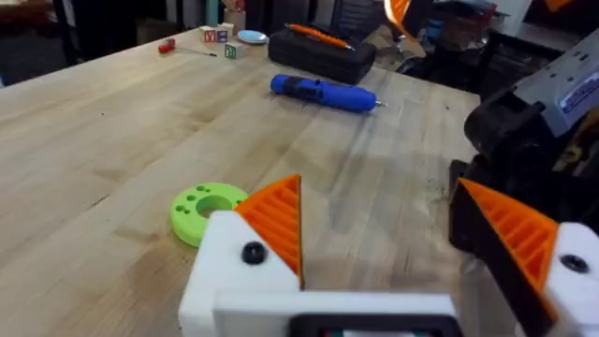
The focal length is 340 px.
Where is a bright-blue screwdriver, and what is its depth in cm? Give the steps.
Location: (322, 92)
Edge pixels: (324, 105), (328, 81)
Span in pixels = √((328 - 324)² + (105 - 81)²) = 24 px
Actual span ≈ 4.7 cm
Distance = focal length × actual span / span in pixels = 340 × 4.7 / 24 = 66.6 cm
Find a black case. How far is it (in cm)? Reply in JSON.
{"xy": [319, 53], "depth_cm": 77.6}
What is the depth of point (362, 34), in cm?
182.1
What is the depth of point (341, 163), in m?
0.521
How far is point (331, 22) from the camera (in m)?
1.817
